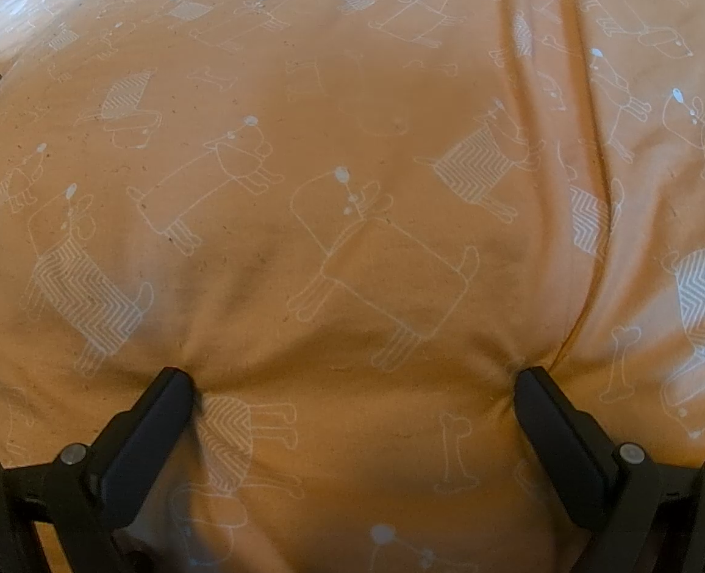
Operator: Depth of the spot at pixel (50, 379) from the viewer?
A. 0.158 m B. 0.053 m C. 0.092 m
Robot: C.
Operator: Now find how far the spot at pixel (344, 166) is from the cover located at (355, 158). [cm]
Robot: 0.5 cm.
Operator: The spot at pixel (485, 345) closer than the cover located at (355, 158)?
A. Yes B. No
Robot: A.
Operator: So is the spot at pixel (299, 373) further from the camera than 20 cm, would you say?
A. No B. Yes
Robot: A.
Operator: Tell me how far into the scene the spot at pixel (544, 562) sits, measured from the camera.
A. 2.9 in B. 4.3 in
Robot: A.
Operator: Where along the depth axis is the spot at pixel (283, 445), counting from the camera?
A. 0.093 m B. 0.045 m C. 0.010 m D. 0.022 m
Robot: A.
